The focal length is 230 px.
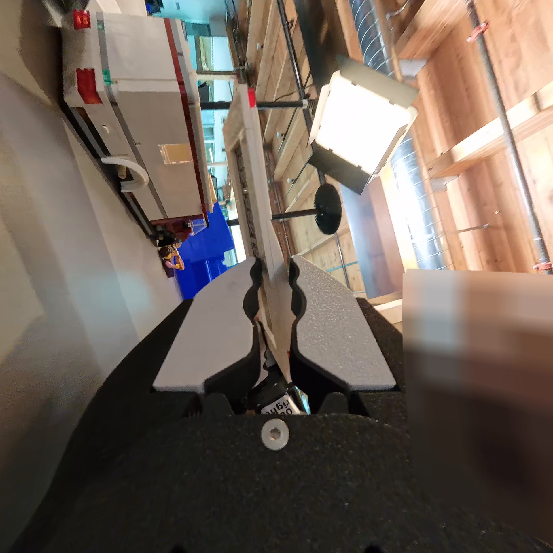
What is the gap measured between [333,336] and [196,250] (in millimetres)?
386

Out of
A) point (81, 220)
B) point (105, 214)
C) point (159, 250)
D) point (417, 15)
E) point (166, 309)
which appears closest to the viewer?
point (81, 220)

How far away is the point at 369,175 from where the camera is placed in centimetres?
79.6

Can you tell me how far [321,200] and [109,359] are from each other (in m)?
1.931

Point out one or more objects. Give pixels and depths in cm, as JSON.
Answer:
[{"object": "white brick-built vehicle", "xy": [143, 125], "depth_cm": 13.5}, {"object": "long tan brick panel", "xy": [254, 167], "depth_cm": 11.6}, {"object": "white table", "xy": [75, 239], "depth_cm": 10.5}]

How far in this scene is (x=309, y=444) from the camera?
48mm

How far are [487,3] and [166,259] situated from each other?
128.76 inches

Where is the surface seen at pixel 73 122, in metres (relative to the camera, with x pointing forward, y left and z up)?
(0.126, 0.110, 0.083)

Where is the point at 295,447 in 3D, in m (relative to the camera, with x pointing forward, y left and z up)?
(0.048, -0.004, -0.035)

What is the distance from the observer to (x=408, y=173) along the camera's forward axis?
1.934 metres

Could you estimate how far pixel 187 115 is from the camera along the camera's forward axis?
13.6 cm

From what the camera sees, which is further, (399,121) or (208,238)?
(399,121)

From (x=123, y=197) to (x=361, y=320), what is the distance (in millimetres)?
202

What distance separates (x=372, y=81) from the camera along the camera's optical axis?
0.604 meters

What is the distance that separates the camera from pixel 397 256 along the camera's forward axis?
8.213ft

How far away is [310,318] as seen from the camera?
0.085m

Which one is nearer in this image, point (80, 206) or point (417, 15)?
point (80, 206)

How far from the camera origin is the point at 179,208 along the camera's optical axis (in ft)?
0.689
